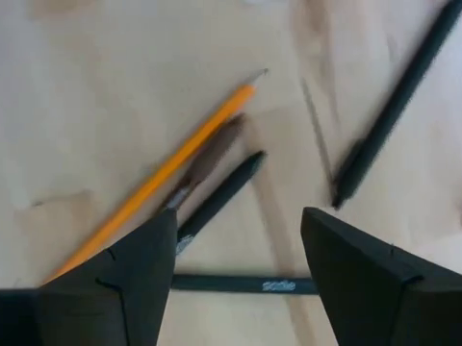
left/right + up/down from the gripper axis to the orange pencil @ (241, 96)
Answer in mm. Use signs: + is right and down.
[3, -34]
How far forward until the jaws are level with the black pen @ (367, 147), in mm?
84
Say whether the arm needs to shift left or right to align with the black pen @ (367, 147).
right
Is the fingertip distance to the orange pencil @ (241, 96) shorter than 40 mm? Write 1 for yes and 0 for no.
0
